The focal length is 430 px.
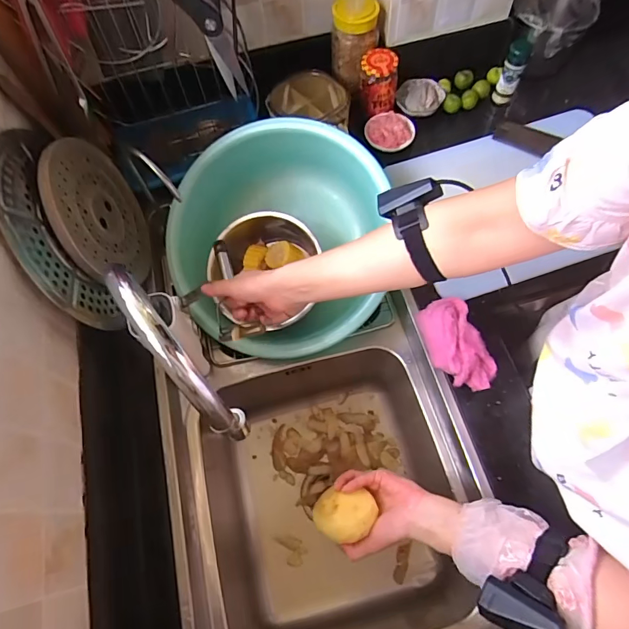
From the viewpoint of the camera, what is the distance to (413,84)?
33.73 inches

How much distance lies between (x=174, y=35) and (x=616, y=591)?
0.81m

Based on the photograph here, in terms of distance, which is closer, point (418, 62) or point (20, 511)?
point (20, 511)

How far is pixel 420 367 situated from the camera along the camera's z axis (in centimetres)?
66.1

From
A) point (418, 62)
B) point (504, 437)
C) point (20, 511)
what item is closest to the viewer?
point (20, 511)

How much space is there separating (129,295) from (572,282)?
2.148 ft

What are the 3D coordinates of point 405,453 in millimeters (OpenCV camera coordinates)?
(171, 262, 806)

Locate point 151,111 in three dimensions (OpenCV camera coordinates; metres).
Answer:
(-0.309, -0.386, 0.813)

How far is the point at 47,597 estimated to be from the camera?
0.39 m

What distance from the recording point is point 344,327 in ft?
2.19

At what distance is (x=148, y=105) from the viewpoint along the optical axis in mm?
800

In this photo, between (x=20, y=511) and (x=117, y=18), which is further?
(x=117, y=18)

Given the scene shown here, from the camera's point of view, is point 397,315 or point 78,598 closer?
point 78,598

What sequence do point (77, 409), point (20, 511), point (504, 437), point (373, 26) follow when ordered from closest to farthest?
point (20, 511)
point (77, 409)
point (504, 437)
point (373, 26)

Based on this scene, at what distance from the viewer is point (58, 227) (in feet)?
1.81

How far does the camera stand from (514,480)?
0.57m

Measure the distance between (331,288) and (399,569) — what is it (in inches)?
20.88

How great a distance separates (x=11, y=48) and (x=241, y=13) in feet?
1.27

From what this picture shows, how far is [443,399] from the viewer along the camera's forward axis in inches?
25.07

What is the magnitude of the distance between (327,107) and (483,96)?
32.0 cm

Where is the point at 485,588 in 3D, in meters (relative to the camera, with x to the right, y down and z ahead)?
(0.161, 0.257, 0.402)

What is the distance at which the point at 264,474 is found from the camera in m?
0.81

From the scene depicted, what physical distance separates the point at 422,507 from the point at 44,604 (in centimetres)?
39.3
